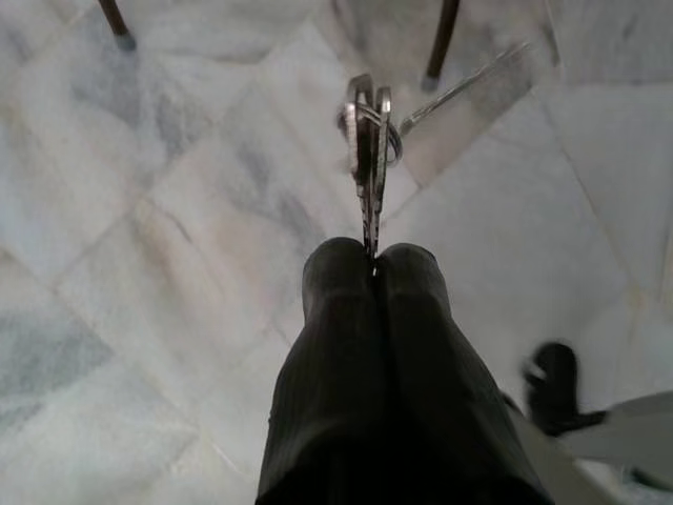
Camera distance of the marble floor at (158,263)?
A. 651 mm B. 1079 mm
A. 651 mm
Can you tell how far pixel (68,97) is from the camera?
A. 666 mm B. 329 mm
A. 666 mm
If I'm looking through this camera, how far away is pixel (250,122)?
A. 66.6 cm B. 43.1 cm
A. 66.6 cm
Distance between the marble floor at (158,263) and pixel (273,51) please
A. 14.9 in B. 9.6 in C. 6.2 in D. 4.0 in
A. 14.9 in
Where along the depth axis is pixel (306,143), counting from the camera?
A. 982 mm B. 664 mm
B. 664 mm
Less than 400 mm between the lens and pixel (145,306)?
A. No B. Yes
A. No
